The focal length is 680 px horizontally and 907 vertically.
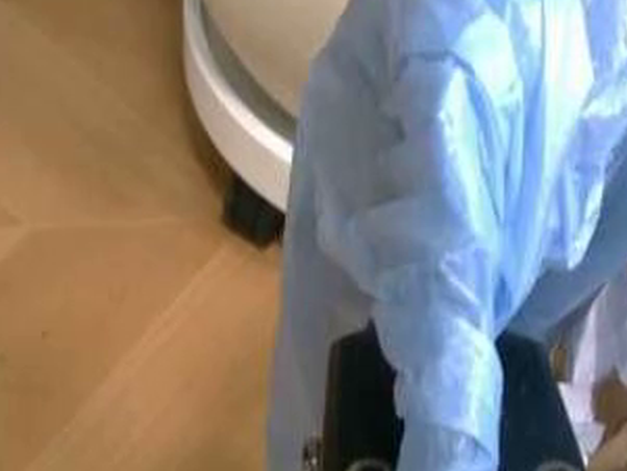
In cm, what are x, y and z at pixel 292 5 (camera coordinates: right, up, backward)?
(-1.3, 11.7, -47.8)

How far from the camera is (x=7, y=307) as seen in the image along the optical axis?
1.959 feet

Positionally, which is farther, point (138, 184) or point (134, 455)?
point (138, 184)

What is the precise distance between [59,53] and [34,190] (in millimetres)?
150

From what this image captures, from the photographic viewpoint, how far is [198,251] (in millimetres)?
643

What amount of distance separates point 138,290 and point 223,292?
0.075 meters

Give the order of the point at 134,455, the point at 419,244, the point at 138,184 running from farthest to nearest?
the point at 138,184 > the point at 134,455 > the point at 419,244

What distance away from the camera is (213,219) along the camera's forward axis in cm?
66.4

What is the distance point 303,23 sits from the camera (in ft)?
1.575

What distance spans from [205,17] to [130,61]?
0.167m

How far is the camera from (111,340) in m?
0.588

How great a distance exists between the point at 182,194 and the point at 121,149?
75 millimetres

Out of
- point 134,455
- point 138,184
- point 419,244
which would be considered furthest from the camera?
point 138,184

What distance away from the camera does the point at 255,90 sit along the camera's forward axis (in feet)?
1.912

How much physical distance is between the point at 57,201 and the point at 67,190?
1.3 centimetres

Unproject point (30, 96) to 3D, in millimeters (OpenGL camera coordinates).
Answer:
(-284, 103, -723)

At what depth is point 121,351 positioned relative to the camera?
58.4cm

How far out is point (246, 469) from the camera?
0.537 metres

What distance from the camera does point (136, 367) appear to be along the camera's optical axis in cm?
57.7

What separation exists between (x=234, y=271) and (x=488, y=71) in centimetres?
54.2

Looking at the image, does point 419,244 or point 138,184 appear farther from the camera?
point 138,184

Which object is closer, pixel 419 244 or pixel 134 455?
pixel 419 244

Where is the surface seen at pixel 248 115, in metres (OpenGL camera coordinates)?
(-0.052, 0.074, -0.579)
